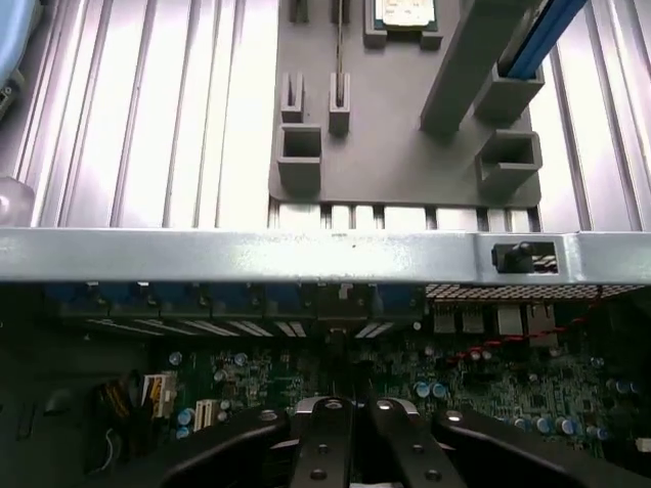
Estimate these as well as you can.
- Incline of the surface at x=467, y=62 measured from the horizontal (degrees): 87
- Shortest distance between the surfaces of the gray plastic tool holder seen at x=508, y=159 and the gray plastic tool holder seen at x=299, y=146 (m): 0.116
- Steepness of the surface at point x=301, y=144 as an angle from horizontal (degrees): 63
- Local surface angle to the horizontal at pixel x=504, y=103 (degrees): 86
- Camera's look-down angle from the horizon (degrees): 72
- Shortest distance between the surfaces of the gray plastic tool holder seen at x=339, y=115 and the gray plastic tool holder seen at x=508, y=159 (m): 0.099
